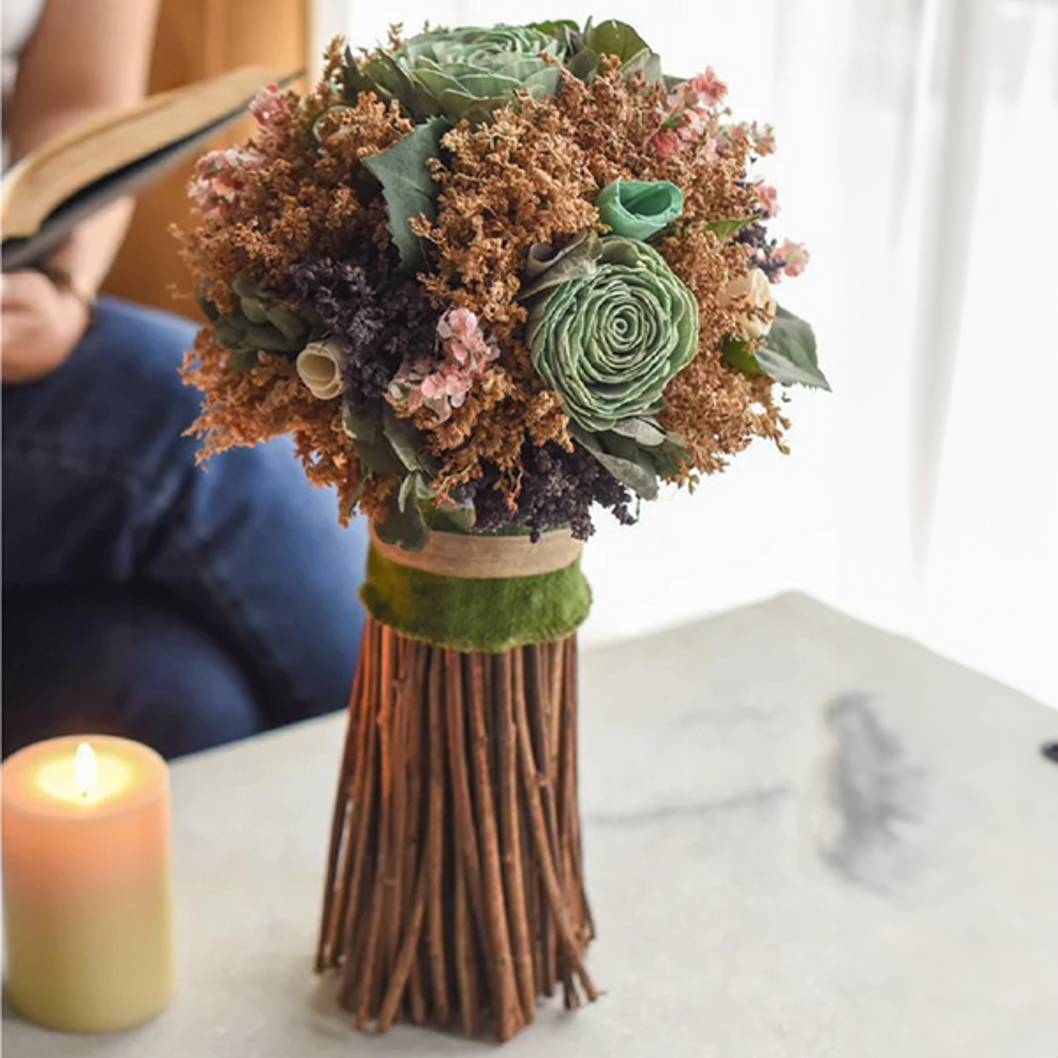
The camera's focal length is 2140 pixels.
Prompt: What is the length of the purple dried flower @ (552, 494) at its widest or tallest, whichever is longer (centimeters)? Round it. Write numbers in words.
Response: seven centimetres

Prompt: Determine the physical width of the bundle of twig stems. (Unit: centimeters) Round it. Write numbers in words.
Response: eleven centimetres

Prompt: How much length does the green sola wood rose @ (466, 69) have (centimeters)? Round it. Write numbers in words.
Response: nine centimetres

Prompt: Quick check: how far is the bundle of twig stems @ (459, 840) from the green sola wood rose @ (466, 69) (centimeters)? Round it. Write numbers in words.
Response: thirty-three centimetres

